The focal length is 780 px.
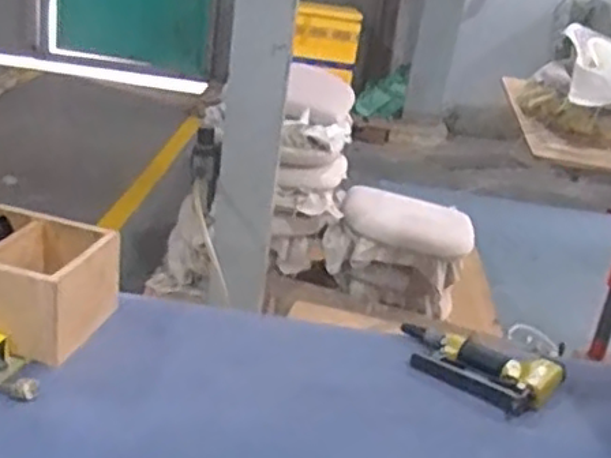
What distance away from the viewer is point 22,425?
92.9 centimetres

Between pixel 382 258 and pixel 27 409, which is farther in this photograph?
pixel 382 258

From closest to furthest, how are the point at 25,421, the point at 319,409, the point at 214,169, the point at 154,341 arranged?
the point at 25,421 < the point at 319,409 < the point at 154,341 < the point at 214,169

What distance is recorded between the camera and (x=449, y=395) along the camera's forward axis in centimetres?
112.3

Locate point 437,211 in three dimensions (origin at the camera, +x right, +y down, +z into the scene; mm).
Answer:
(443, -57, 2643)

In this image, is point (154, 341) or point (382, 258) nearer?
point (154, 341)

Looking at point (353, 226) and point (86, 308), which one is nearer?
point (86, 308)

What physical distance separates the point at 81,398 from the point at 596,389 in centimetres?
75.6

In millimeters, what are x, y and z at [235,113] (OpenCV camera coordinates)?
(-153, -250, 1698)

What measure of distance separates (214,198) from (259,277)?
0.203 m

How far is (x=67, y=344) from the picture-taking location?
1.066 m

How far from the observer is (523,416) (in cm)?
109.5

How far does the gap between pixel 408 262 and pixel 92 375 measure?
1.543 meters

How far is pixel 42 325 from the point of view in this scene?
40.56 inches

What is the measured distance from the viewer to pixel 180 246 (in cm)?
264.3

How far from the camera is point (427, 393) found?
44.20 inches

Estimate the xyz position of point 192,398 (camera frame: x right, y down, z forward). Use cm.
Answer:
(-15.0, 22.7, 103.7)

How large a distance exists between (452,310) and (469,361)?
139.6cm

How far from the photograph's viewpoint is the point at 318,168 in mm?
2492

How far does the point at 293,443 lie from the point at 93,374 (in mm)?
291

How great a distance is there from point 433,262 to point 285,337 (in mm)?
1325

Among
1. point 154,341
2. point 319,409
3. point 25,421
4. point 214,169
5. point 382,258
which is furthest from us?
point 382,258

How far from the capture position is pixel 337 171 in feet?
8.524
